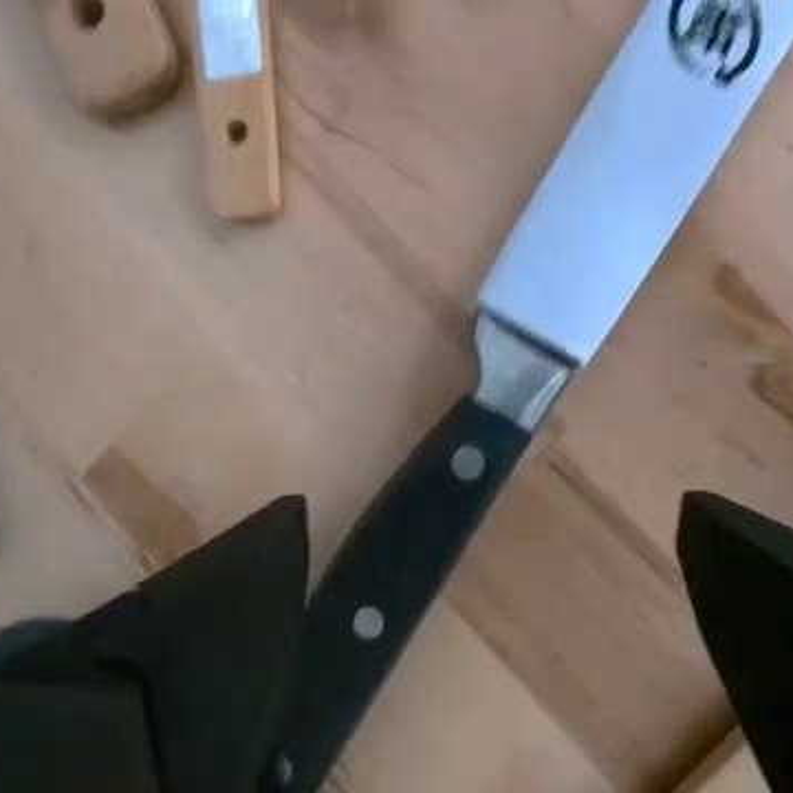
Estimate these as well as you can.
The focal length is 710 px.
how far sideways is the black-handled steel knife @ (406, 549) from the tool tip
I need it in cm.
Answer: left by 1.6 centimetres
In the wrist-mounted camera's picture, how far above or below the tool's aim does the black-handled steel knife @ (406, 549) appear? I need it in cm.
Answer: down by 1.9 centimetres
how far is the black-handled steel knife @ (406, 549) in front of gripper along the direction its pointing
A: 2.0 centimetres B: 0.4 centimetres C: 0.9 centimetres D: 0.2 centimetres
Answer: A: 2.0 centimetres
